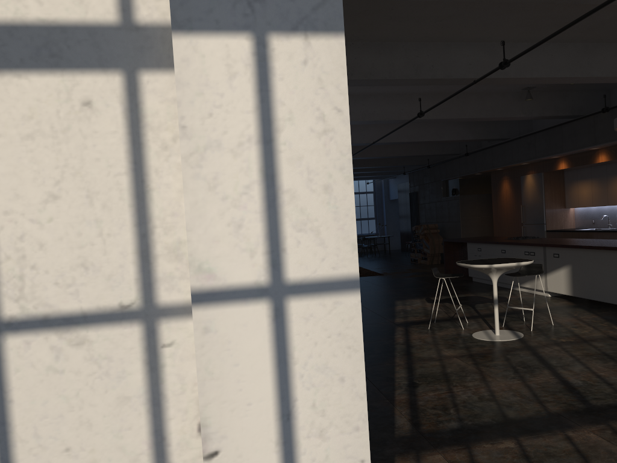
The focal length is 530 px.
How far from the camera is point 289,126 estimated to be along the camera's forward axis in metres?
1.27

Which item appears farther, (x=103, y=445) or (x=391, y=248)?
(x=391, y=248)

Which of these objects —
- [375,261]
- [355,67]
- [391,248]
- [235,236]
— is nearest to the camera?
[235,236]

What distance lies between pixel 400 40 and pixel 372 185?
1973 cm

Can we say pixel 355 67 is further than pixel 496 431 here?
Yes

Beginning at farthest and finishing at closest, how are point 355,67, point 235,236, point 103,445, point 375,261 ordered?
point 375,261 > point 355,67 > point 103,445 > point 235,236

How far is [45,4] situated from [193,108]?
18.0 inches

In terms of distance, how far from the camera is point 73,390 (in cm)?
132

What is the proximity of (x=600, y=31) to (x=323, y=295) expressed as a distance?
7781 mm

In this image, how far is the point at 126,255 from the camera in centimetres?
133

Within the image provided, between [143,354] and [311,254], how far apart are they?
0.50m

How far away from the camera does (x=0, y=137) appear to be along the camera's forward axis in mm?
1269

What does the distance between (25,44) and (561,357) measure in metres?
5.58

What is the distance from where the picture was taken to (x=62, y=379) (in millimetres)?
1310

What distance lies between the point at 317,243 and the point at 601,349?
5.50 meters

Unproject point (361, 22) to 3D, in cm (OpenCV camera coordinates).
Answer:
(37, -269, 650)

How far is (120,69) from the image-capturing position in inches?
51.9

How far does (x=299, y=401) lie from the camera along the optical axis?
1.29 meters

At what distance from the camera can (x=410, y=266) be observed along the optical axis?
17.0 metres

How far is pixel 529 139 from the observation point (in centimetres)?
1246

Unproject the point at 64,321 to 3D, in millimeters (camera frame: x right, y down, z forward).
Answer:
(-654, 192, 1307)

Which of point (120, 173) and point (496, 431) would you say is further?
point (496, 431)

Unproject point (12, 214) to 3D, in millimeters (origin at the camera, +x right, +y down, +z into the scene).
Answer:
(-764, -69, 1278)
